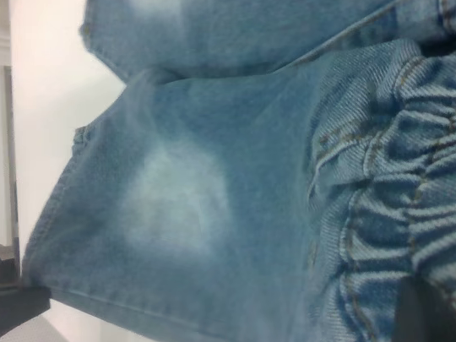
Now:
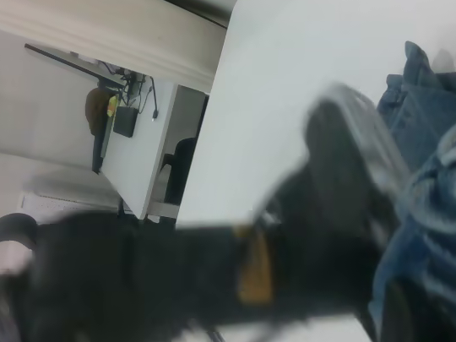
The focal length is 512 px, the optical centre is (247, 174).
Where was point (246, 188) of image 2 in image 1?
[56, 102]
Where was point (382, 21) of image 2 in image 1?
out of view
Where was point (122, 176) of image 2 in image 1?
out of view
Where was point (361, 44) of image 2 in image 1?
out of view
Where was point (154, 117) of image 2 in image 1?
out of view
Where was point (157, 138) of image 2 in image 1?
[0, 152]
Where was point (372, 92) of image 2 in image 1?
out of view
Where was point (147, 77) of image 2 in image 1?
out of view
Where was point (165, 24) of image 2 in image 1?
out of view
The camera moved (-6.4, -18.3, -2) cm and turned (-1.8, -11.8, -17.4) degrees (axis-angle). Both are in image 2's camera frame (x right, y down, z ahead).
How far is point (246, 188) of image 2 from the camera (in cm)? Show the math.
Match in image 1: (56, 102)
Lens distortion: small
Without the rotation = (56, 102) rotated by (1.8, 11.8, 17.4) degrees = (197, 53)
Shift in y = 53 - 188 = -135 px
Pixels from centre = 53 - 174 = -121 px
Depth = (focal length * move down - pixels from centre * move ahead) / shift = (512 * (-18.3) - (-121) * (-2)) / (-135) = (-9369.6 - 242) / (-135) = -9611.6 / (-135) = 71.2 cm
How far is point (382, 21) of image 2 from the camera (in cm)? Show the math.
Match in image 1: out of view, so can't triangulate
Estimated depth ≈ 51.0 cm
